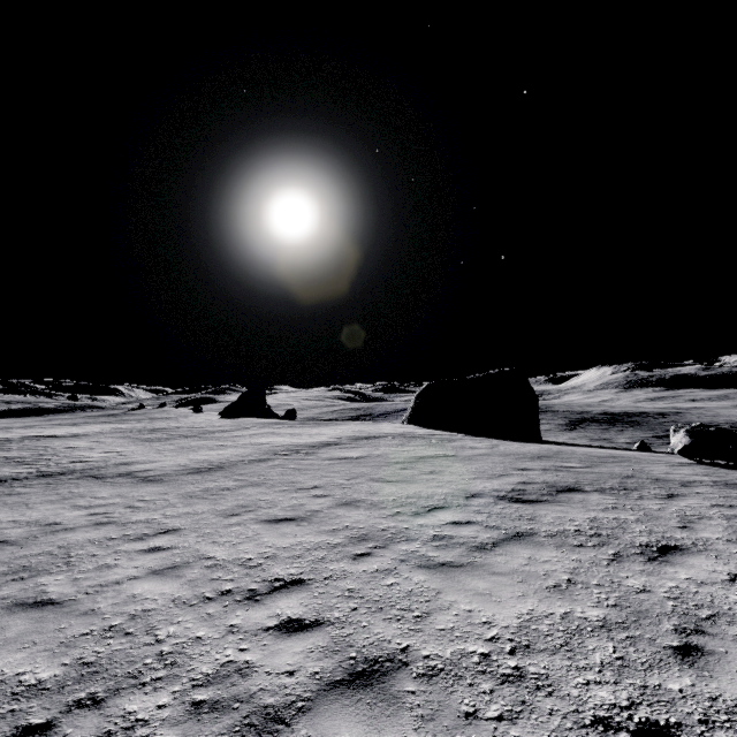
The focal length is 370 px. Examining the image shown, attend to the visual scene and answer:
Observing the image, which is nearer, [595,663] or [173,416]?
[595,663]

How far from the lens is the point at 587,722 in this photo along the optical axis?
2.81 metres

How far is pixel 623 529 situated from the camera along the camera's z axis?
667cm

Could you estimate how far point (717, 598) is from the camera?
14.3 ft

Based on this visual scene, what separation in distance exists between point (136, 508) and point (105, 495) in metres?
2.66

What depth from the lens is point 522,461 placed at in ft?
45.4

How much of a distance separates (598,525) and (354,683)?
18.6 ft

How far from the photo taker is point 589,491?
9.55 metres

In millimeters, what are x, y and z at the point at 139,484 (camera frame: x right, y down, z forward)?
(-8079, 4090, 13023)

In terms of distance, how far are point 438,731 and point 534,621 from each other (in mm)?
1851

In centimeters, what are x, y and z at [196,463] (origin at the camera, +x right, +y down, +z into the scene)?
(-776, 428, 1661)

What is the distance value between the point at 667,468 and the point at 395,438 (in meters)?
12.9

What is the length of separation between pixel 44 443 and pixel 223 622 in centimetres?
3239

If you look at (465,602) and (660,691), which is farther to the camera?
(465,602)

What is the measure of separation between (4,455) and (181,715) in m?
28.2

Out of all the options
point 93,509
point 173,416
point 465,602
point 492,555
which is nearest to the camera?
point 465,602

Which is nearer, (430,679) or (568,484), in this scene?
(430,679)

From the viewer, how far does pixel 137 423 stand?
4572cm

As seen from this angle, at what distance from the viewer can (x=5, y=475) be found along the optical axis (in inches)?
636

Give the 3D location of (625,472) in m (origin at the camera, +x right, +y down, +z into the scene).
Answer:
(8.05, 3.26, 11.53)

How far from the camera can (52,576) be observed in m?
5.99

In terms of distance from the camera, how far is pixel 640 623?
13.0 feet

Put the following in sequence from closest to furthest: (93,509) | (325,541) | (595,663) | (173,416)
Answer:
(595,663) → (325,541) → (93,509) → (173,416)
